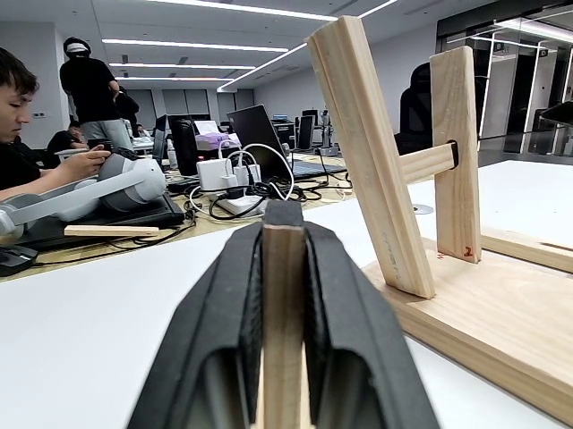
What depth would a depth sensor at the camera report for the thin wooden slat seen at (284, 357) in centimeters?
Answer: I'd estimate 8.8 cm.
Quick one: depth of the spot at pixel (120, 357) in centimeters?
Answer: The spot at pixel (120, 357) sits about 18.8 cm away.
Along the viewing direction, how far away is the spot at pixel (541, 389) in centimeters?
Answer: It's about 14.1 cm away.
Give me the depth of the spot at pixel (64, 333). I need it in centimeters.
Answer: I'd say 21.0 cm.
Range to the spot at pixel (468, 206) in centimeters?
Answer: Roughly 23.9 cm.
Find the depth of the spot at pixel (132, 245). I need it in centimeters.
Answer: Estimated at 41.3 cm.
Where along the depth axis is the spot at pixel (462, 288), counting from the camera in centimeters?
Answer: Its depth is about 20.9 cm.
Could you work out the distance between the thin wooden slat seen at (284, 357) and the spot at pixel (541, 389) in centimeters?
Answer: approx 15.3 cm
